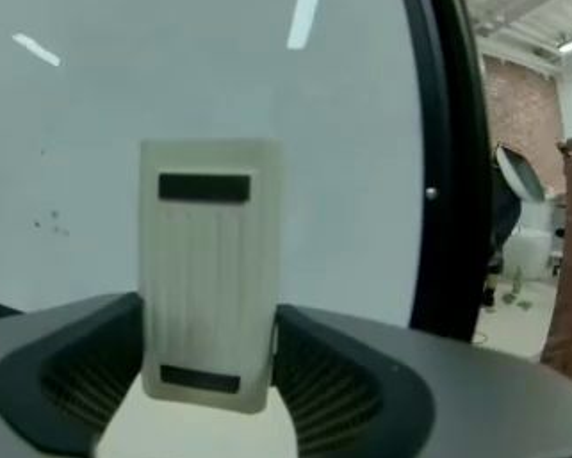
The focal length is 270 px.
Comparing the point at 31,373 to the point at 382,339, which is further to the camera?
the point at 382,339

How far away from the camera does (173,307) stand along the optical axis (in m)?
0.102

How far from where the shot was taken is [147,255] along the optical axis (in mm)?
96

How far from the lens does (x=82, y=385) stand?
6.5 cm

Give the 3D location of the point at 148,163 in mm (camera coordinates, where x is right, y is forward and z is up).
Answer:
(-51, 89, 23)

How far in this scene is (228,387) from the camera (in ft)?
0.370

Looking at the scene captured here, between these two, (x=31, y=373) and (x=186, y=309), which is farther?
(x=186, y=309)

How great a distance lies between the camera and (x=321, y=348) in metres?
0.088

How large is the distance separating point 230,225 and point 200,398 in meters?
0.080

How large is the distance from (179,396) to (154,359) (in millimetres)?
22

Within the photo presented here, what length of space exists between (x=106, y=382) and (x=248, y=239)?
0.240 ft

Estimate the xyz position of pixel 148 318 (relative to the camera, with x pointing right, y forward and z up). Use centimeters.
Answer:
(-5.3, 10.1, -3.9)

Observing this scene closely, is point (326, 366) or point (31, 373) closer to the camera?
point (31, 373)

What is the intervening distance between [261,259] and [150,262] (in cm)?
4.3

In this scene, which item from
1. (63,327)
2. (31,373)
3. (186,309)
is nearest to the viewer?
(31,373)

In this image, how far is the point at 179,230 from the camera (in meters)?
0.096

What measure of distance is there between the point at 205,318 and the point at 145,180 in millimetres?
59

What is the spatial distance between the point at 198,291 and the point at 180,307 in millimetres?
10

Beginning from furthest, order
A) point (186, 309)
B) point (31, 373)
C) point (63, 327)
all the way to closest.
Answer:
point (186, 309) > point (63, 327) > point (31, 373)

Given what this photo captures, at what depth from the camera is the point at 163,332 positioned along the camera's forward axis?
0.103 metres

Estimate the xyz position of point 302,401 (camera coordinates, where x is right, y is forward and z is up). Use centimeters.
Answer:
(0.8, 9.9, -6.4)

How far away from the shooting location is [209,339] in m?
0.107

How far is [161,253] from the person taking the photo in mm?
97
